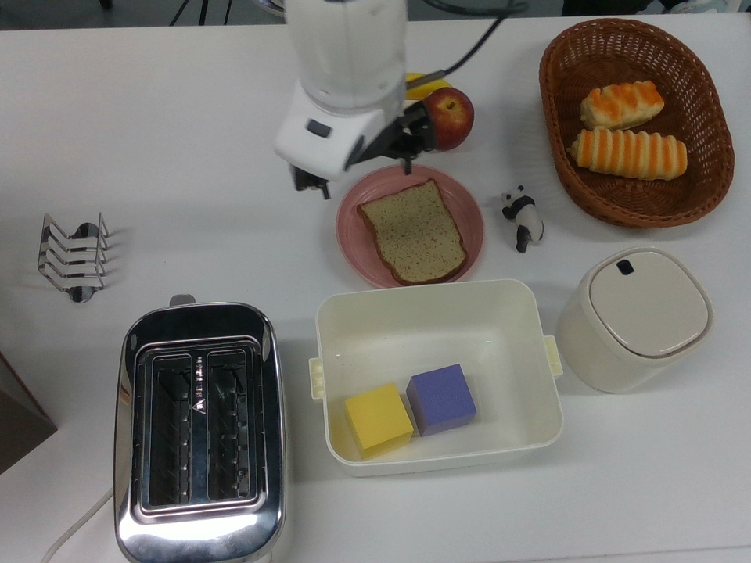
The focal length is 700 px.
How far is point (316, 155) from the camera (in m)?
0.565
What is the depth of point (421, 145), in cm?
72.4
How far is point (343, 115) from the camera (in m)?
0.561
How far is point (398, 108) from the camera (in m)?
0.592
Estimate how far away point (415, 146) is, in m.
0.724
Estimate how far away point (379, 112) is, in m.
0.564
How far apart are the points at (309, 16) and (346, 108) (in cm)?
10.1
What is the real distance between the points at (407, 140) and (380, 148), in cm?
9.6
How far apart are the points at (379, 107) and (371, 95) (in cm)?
2.0
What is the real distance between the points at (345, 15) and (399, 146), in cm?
26.0
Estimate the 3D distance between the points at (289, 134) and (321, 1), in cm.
13.9
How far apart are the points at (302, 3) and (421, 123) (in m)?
0.240
